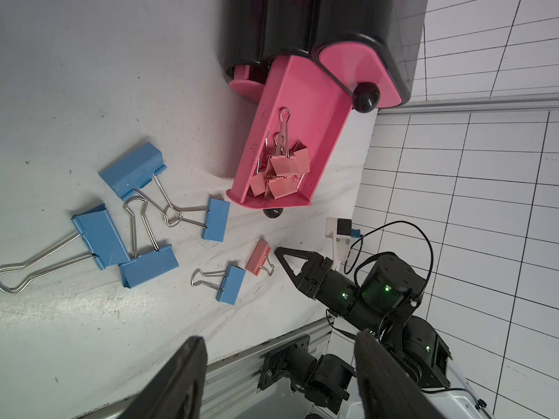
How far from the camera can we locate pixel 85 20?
17.6cm

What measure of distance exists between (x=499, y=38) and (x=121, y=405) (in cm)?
93.1

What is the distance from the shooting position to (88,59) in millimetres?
181

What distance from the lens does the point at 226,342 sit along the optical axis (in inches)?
15.29

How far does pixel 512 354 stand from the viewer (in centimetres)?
60.7

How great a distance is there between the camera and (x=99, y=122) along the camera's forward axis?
7.64 inches

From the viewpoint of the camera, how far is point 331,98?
355mm

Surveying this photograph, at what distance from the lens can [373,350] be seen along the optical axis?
0.08 meters

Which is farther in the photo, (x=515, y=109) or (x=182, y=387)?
(x=515, y=109)

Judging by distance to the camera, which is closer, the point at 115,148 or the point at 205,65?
the point at 115,148

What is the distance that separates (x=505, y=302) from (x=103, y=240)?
2.879 ft

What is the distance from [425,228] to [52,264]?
2.834 feet

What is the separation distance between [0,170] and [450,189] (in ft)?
3.02

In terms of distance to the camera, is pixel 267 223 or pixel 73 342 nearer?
pixel 73 342

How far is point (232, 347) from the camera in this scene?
1.333 ft

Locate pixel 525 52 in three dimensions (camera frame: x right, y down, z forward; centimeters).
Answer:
(56.2, -33.7, 55.8)

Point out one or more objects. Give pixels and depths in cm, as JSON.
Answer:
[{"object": "blue clips", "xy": [100, 236], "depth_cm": 19.9}]

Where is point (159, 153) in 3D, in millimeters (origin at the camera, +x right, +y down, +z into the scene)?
(-115, -50, 220)
